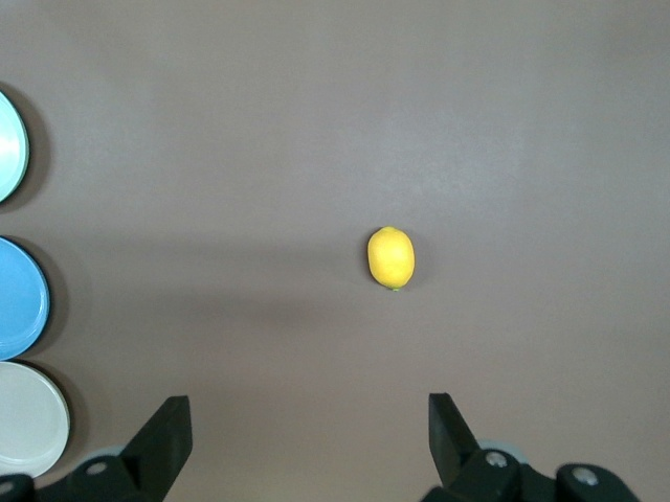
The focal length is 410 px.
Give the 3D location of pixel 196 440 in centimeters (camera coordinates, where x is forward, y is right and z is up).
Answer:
(63.9, -22.5, -29.9)

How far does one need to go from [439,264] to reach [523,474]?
502 mm

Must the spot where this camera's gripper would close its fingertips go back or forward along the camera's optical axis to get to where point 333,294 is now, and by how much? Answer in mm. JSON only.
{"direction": "forward", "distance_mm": 440}

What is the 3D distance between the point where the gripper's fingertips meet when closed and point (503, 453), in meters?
0.08

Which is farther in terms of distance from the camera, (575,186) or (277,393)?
(277,393)

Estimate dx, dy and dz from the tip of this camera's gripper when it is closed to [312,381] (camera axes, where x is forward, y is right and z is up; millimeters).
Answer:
(457, -28, -138)

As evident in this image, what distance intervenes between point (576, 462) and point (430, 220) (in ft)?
1.44

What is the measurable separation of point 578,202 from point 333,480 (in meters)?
0.56

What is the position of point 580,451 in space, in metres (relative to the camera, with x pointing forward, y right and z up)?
(0.613, 0.371, -0.304)

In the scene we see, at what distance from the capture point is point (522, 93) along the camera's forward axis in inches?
21.80

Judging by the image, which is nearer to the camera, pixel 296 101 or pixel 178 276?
pixel 296 101

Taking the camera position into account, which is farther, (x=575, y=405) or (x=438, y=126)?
(x=575, y=405)

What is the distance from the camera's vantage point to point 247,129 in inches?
22.78

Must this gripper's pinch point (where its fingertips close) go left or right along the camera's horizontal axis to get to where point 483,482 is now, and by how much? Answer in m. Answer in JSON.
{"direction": "right", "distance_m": 0.045}

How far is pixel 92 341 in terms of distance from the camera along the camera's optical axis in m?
0.63

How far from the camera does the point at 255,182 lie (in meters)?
0.59

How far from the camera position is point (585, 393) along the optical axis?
60.2cm

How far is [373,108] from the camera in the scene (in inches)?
22.29

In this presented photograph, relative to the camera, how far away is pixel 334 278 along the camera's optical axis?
601 millimetres

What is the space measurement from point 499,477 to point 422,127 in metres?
0.53

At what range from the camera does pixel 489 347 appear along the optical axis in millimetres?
602

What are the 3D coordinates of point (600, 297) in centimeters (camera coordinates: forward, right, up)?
(58.3, 38.2, -6.5)

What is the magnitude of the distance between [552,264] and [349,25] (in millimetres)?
442

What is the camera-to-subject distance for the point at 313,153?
1.897 feet

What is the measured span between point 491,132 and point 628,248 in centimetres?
25.8
